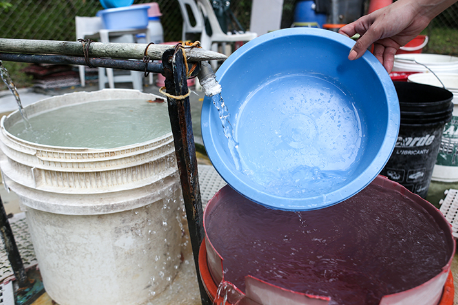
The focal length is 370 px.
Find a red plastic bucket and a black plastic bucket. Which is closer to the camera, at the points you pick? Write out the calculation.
Red plastic bucket: at (414, 45), depth ~ 196.5 cm
Black plastic bucket: at (418, 135), depth ~ 108.4 cm
Depths: 108.4 < 196.5
Closer to the camera: black plastic bucket
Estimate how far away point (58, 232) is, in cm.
87.4
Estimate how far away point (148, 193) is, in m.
0.872
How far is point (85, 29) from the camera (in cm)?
205.4
